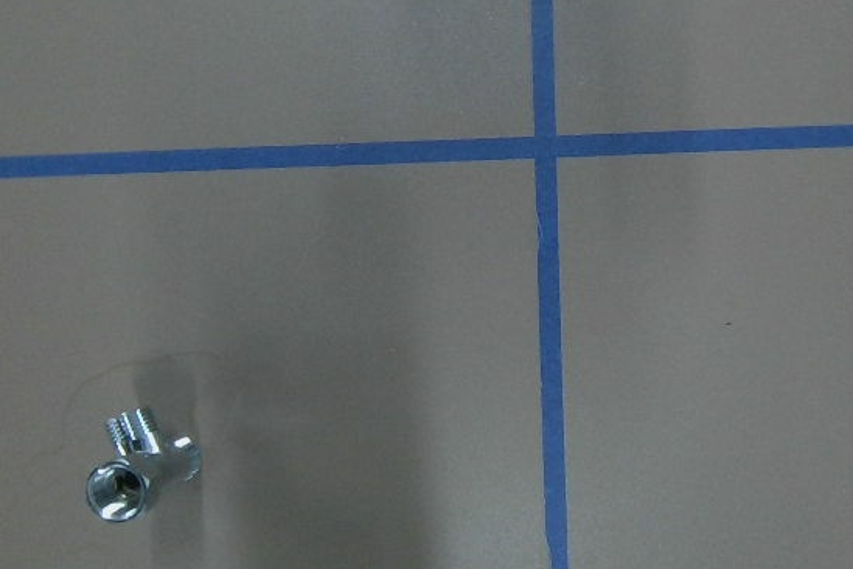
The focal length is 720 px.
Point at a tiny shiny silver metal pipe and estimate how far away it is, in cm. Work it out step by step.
Pixel: (123, 487)
Edges: (86, 497), (164, 438)
Span in pixels = √((164 - 86)² + (497 - 438)²) = 98 px
Physical span ≈ 3.8 cm
Depth = focal length · physical span / span in pixels = 720 · 3.8 / 98 = 27.9 cm
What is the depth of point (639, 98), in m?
0.330
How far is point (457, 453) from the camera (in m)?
0.335
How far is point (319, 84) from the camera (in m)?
0.331
